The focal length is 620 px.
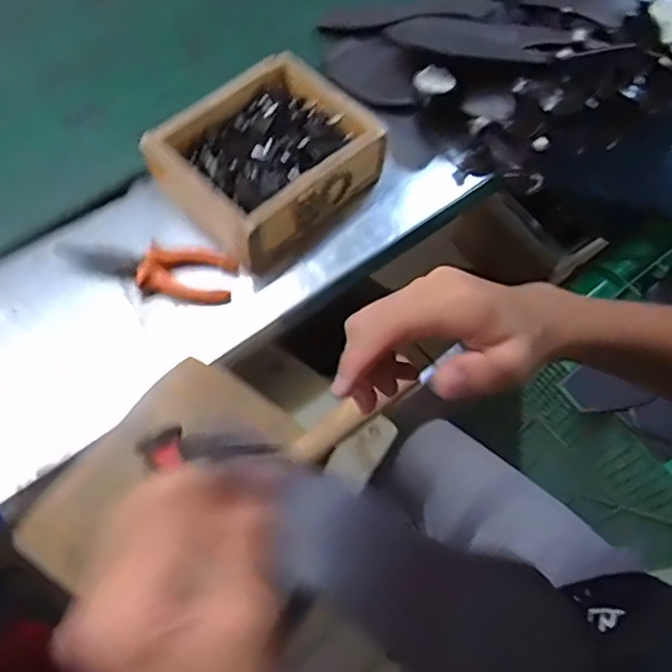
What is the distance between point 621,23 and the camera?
25.73 inches

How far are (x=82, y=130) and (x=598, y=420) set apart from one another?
2.425 ft

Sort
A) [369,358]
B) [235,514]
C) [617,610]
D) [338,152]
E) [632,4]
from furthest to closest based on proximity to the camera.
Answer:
[632,4]
[338,152]
[617,610]
[369,358]
[235,514]

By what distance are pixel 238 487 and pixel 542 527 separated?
53.4 centimetres

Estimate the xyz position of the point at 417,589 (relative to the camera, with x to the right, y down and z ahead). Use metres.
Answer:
(0.034, 0.106, 0.258)

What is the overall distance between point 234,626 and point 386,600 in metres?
0.062

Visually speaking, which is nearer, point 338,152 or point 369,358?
point 369,358

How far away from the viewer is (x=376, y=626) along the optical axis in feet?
0.814

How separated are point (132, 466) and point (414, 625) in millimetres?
271

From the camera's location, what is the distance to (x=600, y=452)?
848mm

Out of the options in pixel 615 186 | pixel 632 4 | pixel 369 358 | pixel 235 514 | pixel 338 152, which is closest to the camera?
pixel 235 514

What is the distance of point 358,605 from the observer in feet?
0.817

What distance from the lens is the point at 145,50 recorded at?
2.323ft

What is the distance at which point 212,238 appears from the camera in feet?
1.968

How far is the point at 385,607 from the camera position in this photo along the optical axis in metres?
0.251

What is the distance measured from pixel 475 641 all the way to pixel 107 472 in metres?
0.298

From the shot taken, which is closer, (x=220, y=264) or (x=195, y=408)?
(x=195, y=408)

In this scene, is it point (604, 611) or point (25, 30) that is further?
point (25, 30)

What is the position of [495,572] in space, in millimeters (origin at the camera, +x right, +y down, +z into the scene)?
(72, 107, 280)

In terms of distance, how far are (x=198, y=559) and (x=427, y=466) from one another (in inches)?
21.58

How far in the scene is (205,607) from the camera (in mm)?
229

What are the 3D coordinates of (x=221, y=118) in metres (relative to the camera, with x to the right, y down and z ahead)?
(-0.109, -0.206, 0.587)

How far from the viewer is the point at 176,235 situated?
59.6 centimetres
